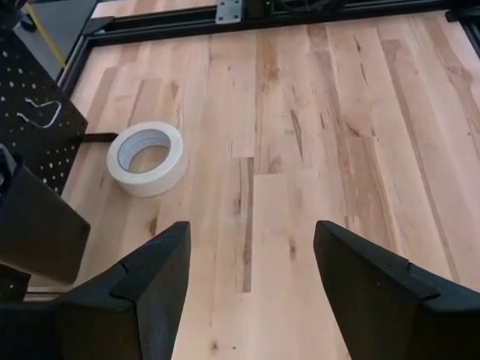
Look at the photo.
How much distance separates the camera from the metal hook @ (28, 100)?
0.418 meters
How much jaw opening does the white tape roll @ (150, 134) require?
0.111 meters
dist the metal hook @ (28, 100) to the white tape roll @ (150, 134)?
0.166 meters
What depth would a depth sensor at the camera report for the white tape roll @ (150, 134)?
0.503 meters
